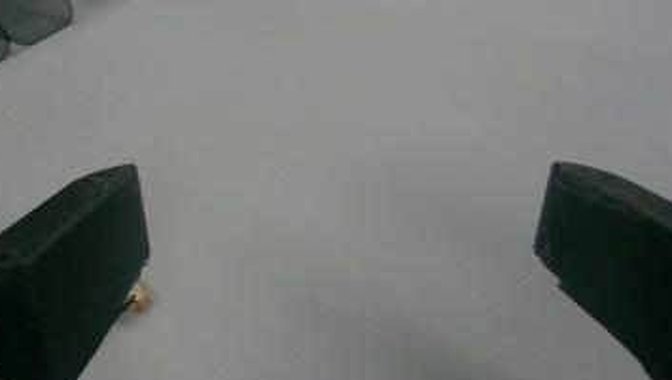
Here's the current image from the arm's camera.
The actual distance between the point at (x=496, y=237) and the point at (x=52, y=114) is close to 267 mm.
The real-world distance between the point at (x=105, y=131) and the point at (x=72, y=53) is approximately 128 mm.
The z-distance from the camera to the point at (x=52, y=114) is 250 mm.
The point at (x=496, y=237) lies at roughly 158 mm from the camera.
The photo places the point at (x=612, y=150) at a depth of 180 mm.
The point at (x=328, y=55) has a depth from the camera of 260 mm.
